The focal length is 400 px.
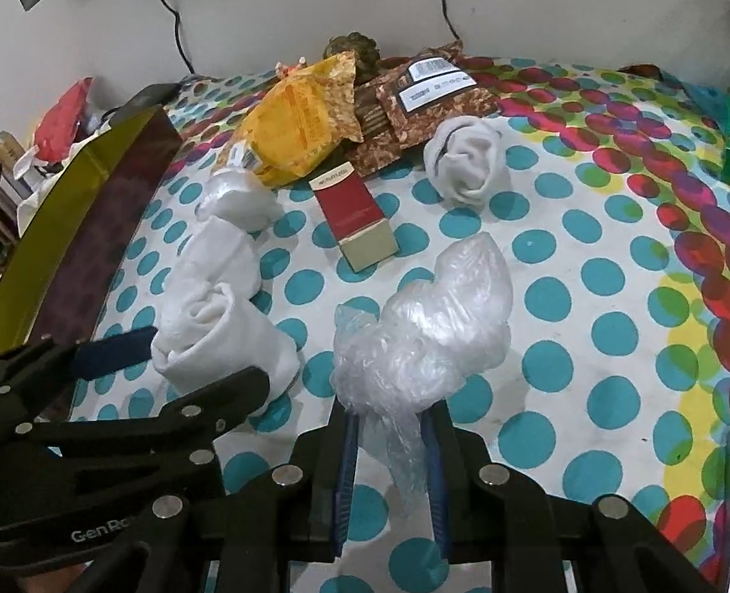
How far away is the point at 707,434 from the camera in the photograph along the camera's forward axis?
117mm

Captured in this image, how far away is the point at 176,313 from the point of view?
6.23 inches

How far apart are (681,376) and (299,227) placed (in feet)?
0.775

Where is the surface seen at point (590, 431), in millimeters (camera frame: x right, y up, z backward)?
(93, -57, -139)

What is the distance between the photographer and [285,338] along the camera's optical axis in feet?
0.616

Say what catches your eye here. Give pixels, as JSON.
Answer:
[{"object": "crumpled clear plastic bag", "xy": [428, 323]}]

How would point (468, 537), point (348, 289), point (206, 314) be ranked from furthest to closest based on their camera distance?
point (348, 289)
point (206, 314)
point (468, 537)

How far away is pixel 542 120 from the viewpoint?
254 mm

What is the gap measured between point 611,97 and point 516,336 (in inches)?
9.62

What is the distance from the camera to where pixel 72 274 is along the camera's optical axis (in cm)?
24.7

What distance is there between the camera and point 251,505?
0.227ft

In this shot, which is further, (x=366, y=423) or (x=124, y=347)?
(x=124, y=347)

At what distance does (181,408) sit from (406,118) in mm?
209

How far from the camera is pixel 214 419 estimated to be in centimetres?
12.5

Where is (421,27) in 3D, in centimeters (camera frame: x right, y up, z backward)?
(5.3, 27.6, -33.6)

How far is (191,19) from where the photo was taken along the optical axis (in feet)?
1.347

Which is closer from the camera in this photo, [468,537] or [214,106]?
[468,537]

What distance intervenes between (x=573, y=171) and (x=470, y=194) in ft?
0.266
